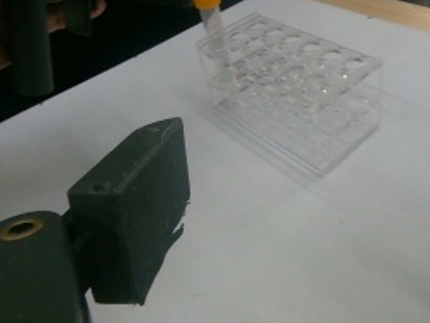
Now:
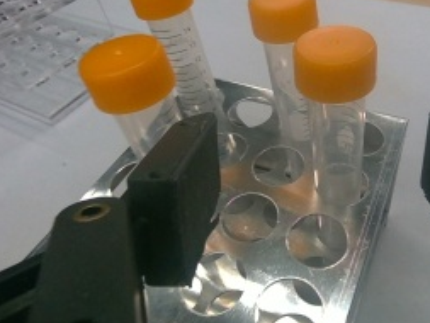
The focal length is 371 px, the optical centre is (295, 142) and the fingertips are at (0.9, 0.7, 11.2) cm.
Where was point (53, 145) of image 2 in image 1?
[326, 198]
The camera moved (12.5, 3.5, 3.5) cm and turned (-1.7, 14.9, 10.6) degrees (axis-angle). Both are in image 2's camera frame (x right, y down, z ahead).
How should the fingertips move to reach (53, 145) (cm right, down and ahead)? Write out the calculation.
Match in image 1: (326, 198)
Lens distortion: small
Without the rotation = (326, 198) rotated by (1.7, -14.9, -10.6) degrees = (238, 190)
Shift in x = 238 - 53 = 185 px
Pixels from centre = 238 - 295 = -57 px
Depth = (focal length * move right - pixels from centre * move ahead) / shift = (371 * 12.5 - (-57) * 3.5) / 185 = (4637.5 - (-199.5)) / 185 = 4837 / 185 = 26.1 cm
Right of the camera ~ -17.2 cm
Down from the camera ~ 0.2 cm
Offset = (right, down, depth) - fingertips = (-17.2, 0.2, 26.1) - (0.9, 0.7, 11.2) = (-18.1, -0.5, 14.9) cm
Between the fingers? no
